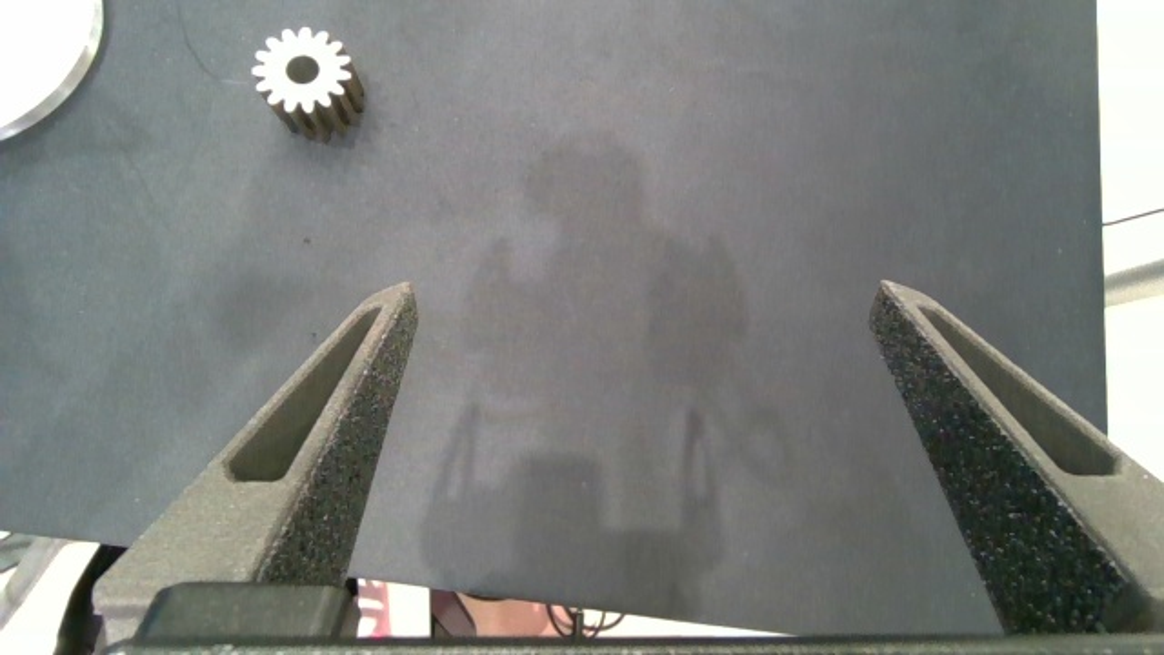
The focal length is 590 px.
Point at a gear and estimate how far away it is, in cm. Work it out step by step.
Pixel: (310, 84)
Endpoints: (277, 112), (344, 50)
Size in pixels = √((344 − 277)² + (112 − 50)²) = 91 px
True size ≈ 4.1 cm
Distance = focal length × true size ÷ size in pixels = 590 × 4.1 ÷ 91 = 26.6 cm
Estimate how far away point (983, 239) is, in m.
0.31
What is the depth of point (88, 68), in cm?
27.8
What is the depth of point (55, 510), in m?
0.24
